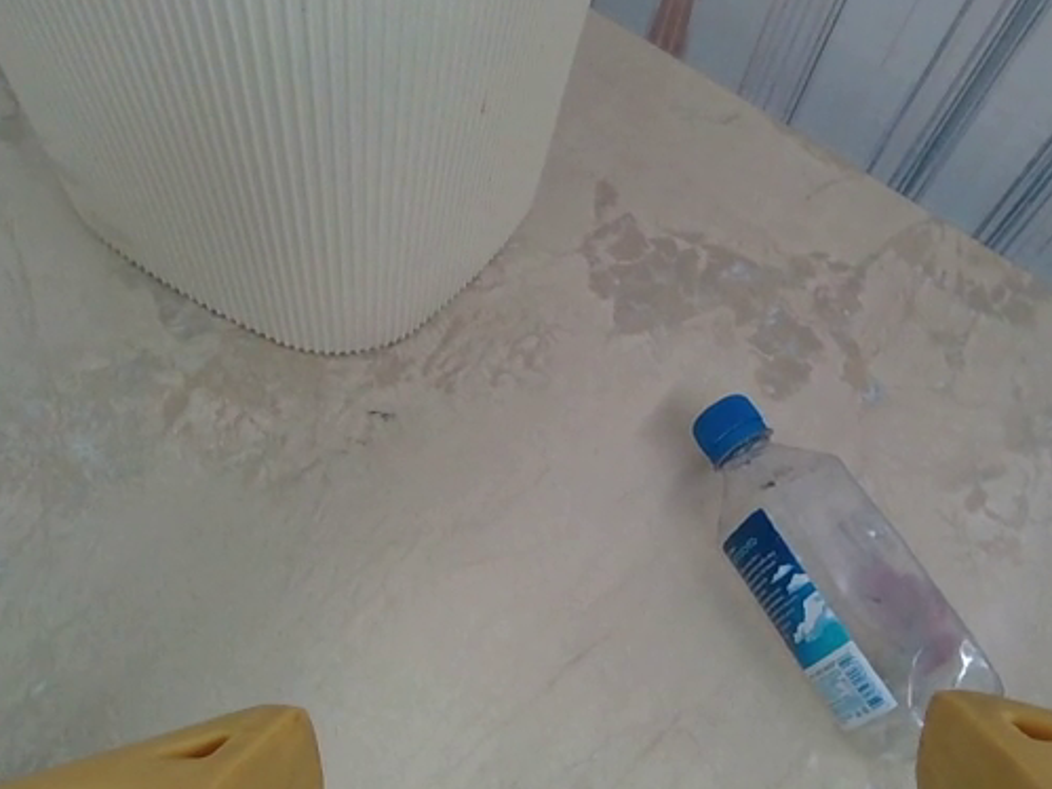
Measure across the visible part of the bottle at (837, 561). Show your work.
Physical size ≈ 6.3 cm
Edges: (764, 610), (892, 525)
Size in the image = √((892 - 764)² + (610 - 525)²) = 154 px
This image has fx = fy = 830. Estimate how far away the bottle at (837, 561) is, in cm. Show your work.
Distance from the camera = focal length · physical size / size in the image = 830 · 6.3 / 154 = 34.0 cm
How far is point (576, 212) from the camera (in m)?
0.476
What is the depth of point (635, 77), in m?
0.562
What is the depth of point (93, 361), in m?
0.357
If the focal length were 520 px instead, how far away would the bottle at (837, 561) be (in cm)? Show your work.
Distance from the camera = focal length · physical size / size in the image = 520 · 6.3 / 154 = 21.3 cm
